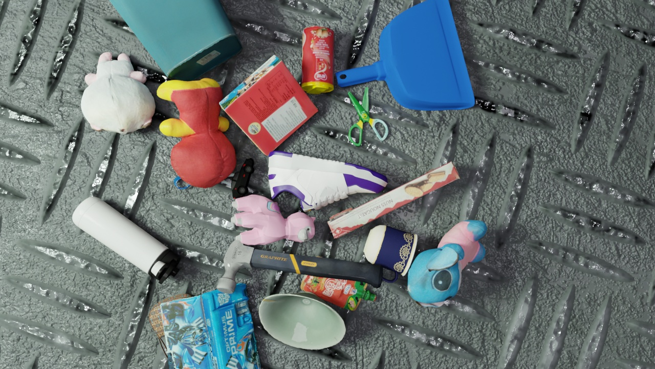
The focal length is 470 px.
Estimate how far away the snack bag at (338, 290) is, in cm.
96.2
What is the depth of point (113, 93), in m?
0.897
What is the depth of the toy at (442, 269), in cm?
89.1
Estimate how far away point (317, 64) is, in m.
0.925
